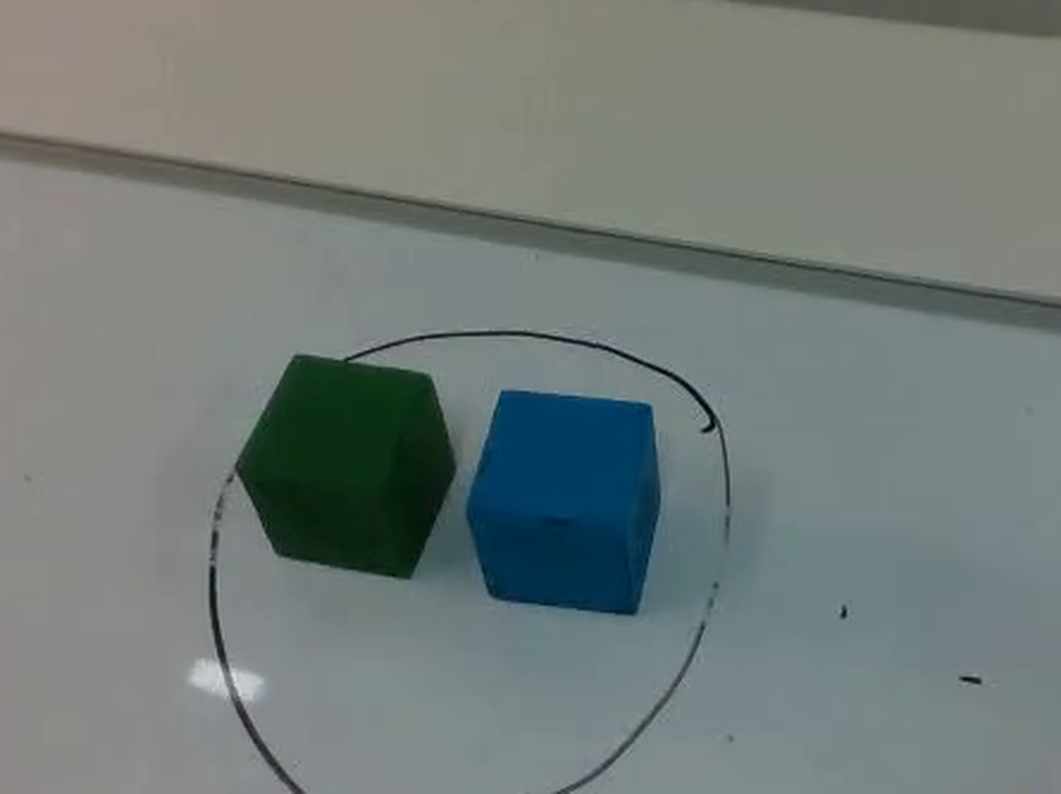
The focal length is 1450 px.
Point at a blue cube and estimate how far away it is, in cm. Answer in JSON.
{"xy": [566, 485], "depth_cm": 43.5}
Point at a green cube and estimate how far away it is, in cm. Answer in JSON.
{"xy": [349, 466], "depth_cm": 44.5}
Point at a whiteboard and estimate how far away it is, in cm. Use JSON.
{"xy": [973, 680], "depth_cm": 44.7}
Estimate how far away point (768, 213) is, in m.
0.585
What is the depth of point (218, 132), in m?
0.630
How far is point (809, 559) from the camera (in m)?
0.478
